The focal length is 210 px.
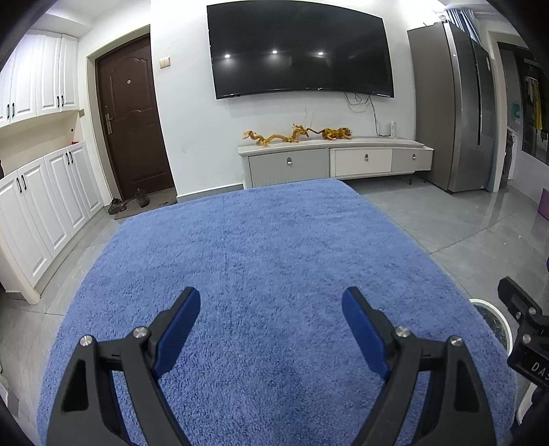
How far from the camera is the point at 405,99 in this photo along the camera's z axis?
1472 mm

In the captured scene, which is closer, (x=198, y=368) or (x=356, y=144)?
(x=198, y=368)

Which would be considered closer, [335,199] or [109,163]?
[335,199]

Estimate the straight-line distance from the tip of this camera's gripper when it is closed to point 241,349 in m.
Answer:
0.096

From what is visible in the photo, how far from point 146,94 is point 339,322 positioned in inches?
99.11

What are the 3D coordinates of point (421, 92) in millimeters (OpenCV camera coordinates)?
(1508, -1398, 1345)

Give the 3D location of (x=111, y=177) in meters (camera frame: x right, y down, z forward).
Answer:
(-1.888, -0.640, 1.909)

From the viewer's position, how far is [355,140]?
1.480 meters

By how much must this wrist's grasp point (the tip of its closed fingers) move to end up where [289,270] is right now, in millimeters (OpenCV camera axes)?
(24, 15, 136)

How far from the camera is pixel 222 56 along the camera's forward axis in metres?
1.096

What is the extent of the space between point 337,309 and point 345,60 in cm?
186.7

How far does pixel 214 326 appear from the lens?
20.3cm

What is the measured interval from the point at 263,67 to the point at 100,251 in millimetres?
1918

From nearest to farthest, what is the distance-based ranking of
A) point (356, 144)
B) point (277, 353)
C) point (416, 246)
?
point (277, 353), point (416, 246), point (356, 144)

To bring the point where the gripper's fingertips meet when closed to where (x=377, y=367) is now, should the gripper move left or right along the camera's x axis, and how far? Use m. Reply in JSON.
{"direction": "right", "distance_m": 0.042}

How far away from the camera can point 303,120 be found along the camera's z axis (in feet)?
4.968

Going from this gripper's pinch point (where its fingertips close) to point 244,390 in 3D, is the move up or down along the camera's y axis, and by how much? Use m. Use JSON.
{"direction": "down", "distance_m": 0.101}

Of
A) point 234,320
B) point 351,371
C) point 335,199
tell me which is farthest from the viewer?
point 335,199

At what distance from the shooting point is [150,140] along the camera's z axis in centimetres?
186.5

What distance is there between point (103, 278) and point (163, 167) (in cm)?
213.2

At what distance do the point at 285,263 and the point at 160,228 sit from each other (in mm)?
291

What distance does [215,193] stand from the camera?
5.587ft

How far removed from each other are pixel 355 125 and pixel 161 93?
1647 mm

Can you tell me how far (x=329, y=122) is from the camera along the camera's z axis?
154.8 centimetres

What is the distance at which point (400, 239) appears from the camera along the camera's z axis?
283 mm

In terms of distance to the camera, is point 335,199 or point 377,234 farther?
point 335,199

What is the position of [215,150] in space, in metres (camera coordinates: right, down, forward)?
(-0.435, -0.643, 1.538)
